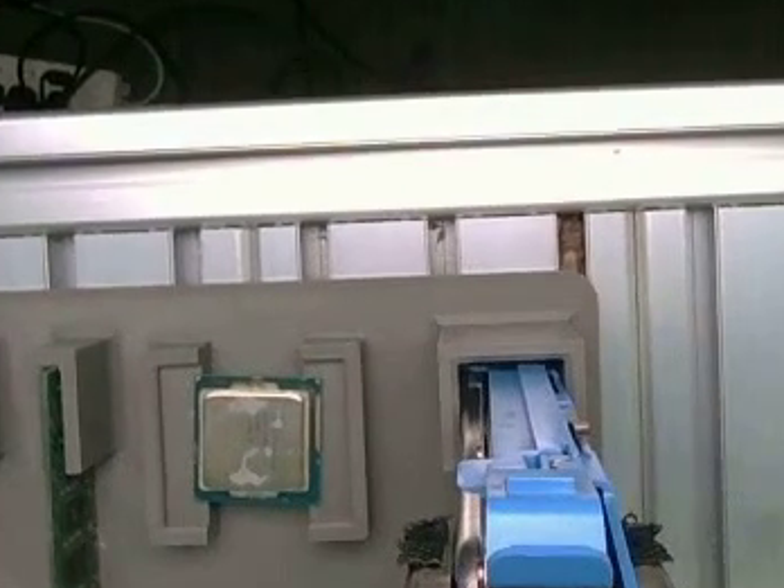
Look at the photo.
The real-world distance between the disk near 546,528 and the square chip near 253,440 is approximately 14.8 centimeters.
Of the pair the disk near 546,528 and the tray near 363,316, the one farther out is the tray.
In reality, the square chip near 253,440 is 3.6 centimeters wide.
